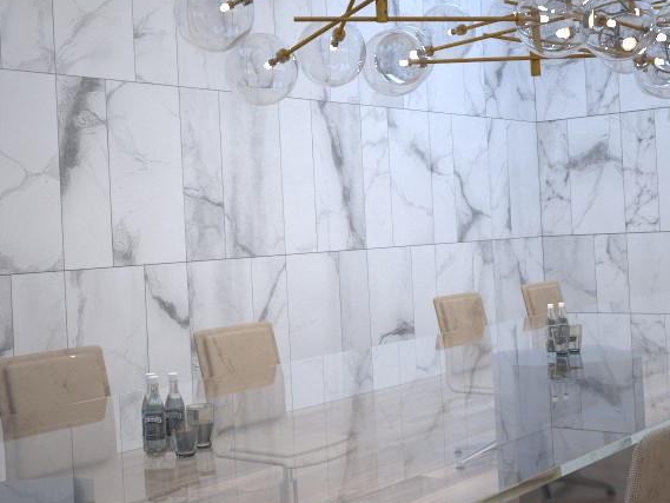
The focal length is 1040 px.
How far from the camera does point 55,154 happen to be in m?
6.76

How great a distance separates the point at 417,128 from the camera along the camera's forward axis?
9.62 m

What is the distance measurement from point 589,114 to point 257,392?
7.78 metres

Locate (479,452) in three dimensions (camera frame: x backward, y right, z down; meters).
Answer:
(-2.66, 0.37, 0.51)

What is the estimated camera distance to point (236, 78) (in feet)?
13.0

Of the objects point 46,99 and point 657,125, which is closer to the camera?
point 46,99

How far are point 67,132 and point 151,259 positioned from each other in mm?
1049

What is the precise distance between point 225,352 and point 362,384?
3.61ft

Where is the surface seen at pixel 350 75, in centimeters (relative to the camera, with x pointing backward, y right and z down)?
(-417, 6, -70)

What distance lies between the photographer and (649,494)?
203 cm

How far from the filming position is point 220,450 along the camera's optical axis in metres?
2.89

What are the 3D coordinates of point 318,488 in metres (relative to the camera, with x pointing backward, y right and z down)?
(-2.40, -0.04, 0.54)

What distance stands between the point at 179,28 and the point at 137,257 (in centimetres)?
372

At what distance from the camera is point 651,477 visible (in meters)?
2.02

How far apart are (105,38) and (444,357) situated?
145 inches

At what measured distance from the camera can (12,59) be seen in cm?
654

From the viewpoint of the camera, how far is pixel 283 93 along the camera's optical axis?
4020 millimetres

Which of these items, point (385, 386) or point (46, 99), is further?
point (46, 99)

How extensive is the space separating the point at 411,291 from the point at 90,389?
5.45 meters

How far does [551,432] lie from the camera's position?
9.33 ft

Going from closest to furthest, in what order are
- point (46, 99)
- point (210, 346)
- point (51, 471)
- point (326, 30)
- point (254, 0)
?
point (51, 471), point (326, 30), point (210, 346), point (46, 99), point (254, 0)

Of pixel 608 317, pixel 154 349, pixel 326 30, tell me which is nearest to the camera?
pixel 326 30

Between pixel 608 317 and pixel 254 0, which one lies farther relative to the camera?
pixel 254 0
